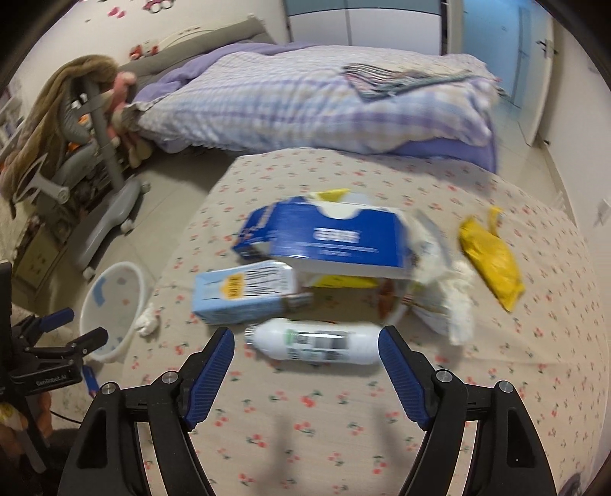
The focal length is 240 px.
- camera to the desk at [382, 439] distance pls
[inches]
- 6.1 in
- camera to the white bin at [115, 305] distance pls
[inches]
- 14.5 in
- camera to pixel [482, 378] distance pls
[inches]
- 6.5 in
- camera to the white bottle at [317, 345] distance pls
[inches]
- 7.0 in
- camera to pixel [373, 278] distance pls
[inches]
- 7.3 in
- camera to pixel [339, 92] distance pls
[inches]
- 13.8 in
